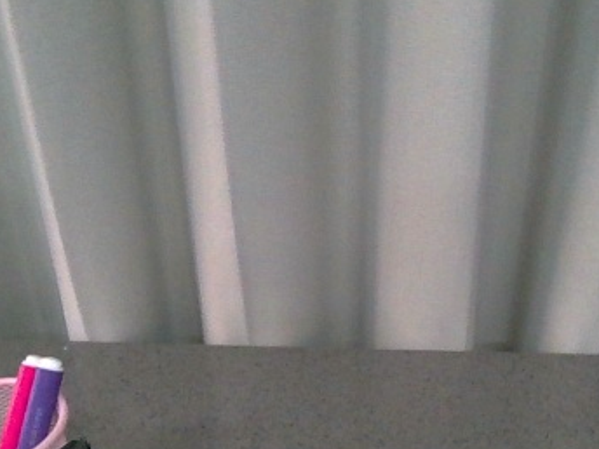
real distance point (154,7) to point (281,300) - 26.8 centimeters
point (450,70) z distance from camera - 54.2 centimeters
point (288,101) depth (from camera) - 57.2 centimeters
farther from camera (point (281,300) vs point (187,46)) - point (281,300)
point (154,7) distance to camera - 57.3 centimeters
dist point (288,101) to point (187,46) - 8.8 centimeters
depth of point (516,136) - 58.7 centimeters
